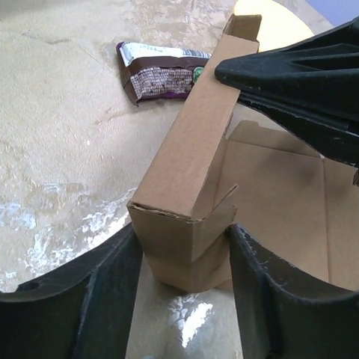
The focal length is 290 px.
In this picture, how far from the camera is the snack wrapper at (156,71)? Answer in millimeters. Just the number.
223
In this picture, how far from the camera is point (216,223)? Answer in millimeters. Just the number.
123
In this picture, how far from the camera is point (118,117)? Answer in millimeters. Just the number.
218
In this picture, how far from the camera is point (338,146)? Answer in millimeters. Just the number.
140
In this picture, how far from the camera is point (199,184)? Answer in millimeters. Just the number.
110
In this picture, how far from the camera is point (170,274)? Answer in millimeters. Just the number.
153
